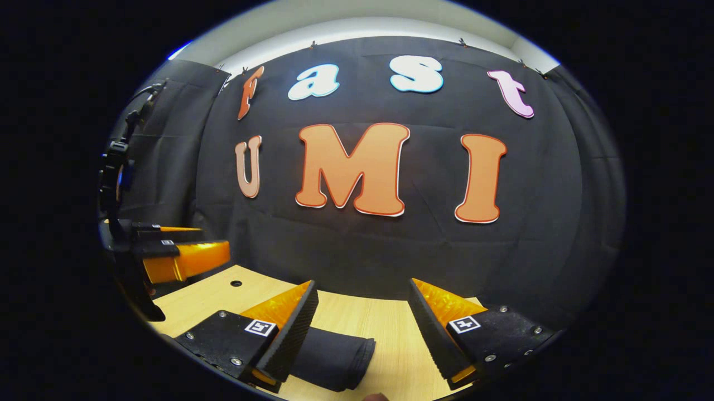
Which has the larger distance to the camera, pixel (466,221) or pixel (291,181)?
(A) pixel (466,221) (B) pixel (291,181)
Answer: B
Could you estimate how far pixel (500,134) is from the camera?
(A) 395 millimeters (B) 234 millimeters
Answer: A
Say whether pixel (297,258) is located less than 370 millimeters from the camera that shot this.
(A) No (B) Yes
Answer: A
quick q: pixel (414,177) under 900 millimeters from the cam?
(A) No (B) Yes
Answer: B
Tell me the distance from the viewpoint to pixel (471,294).
(A) 518 millimeters (B) 811 millimeters (C) 1269 millimeters (D) 331 millimeters
Answer: A
